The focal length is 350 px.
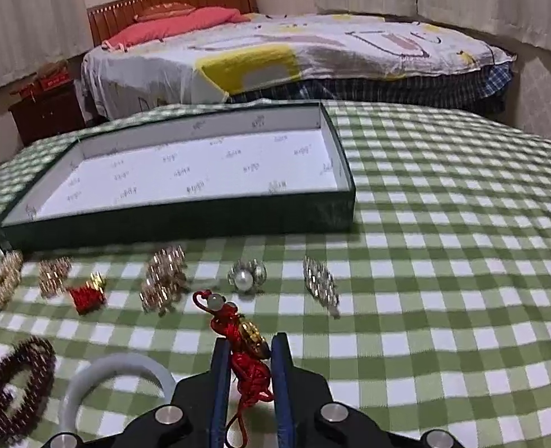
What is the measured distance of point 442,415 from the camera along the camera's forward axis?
0.430 ft

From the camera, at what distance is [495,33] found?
1.118 meters

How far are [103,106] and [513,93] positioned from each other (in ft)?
6.844

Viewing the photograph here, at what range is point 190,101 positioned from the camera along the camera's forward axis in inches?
24.88

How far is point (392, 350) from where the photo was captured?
0.166 metres

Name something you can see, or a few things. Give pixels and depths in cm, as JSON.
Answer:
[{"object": "bed", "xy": [287, 51], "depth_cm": 66.6}, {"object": "red knotted charm", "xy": [245, 366], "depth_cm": 11.6}]

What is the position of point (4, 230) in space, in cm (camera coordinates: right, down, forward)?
(-24.7, -0.2, 24.6)

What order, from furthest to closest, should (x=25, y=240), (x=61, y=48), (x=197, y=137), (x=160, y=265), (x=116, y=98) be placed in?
(x=61, y=48)
(x=116, y=98)
(x=197, y=137)
(x=25, y=240)
(x=160, y=265)

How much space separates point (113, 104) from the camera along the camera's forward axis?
138.3 cm

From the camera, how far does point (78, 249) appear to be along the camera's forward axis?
262 millimetres

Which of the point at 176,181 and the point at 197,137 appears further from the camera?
the point at 197,137

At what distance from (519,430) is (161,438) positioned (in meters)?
0.165

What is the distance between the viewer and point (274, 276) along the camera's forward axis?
0.714 feet

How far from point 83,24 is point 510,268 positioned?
264.6 cm

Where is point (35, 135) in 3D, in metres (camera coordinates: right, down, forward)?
(-1.532, -0.629, 1.798)

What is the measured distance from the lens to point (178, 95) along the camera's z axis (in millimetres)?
681

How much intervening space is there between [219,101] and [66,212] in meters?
0.395

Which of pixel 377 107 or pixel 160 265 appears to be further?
pixel 377 107
